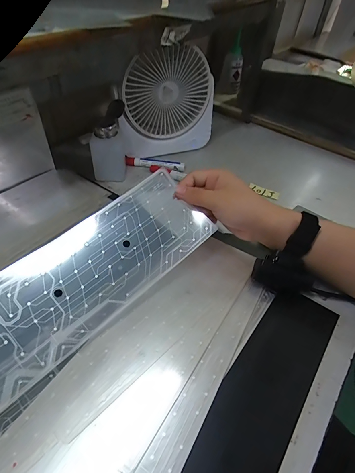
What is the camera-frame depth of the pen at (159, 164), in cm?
55.3
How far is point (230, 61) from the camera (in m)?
0.774
